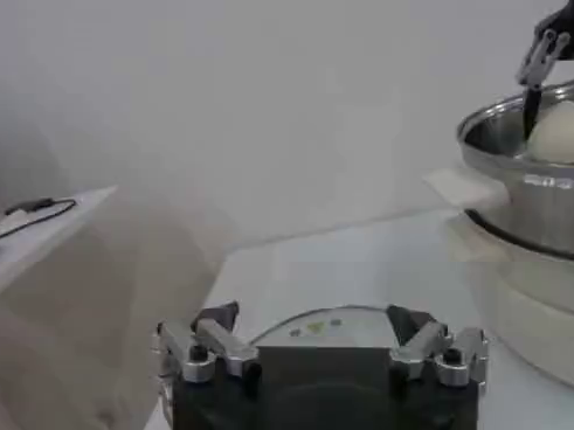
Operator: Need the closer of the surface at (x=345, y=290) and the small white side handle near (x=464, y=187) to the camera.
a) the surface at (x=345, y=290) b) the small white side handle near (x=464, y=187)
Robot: b)
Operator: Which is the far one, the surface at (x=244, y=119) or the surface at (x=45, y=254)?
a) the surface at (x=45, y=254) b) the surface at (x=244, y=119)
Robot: b)
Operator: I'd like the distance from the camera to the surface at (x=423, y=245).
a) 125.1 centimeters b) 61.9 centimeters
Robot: b)
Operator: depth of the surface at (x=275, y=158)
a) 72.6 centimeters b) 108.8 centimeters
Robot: a)
